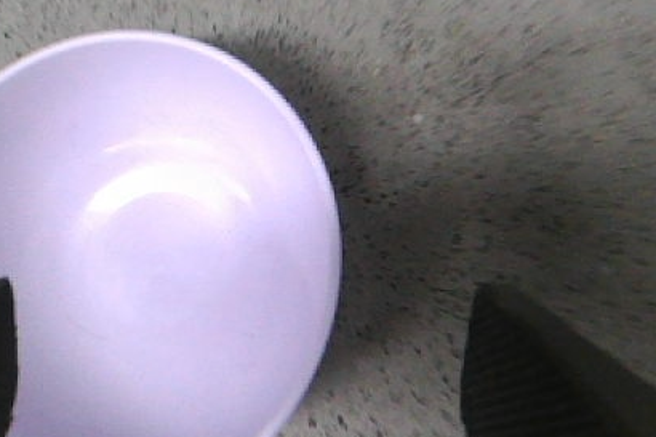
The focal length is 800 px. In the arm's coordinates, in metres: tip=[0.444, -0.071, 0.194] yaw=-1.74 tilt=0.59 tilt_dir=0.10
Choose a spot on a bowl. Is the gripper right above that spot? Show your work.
Bowl: at (128, 175)
Going straight down, the gripper lands at: (300, 326)
Error right in the image ~ -0.059 m
Error up in the image ~ 0.046 m
Image right, in the arm's axes = (cos(yaw), sin(yaw)) = (cos(-1.74), sin(-1.74)) = (-0.168, -0.986)
Image up, in the arm's axes = (-sin(yaw), cos(yaw)) = (0.986, -0.168)
Move = error right * image right + error up * image up = -0.059 * (-0.168, -0.986) + 0.046 * (0.986, -0.168) = (0.055, 0.050) m
New position = tip + move = (0.444, -0.071) + (0.055, 0.050) = (0.499, -0.021) m
Length of the move = sqrt(0.055**2 + 0.050**2) = 0.074 m
Lined up (within 0.02 m)? 0.074 >= 0.02, so no
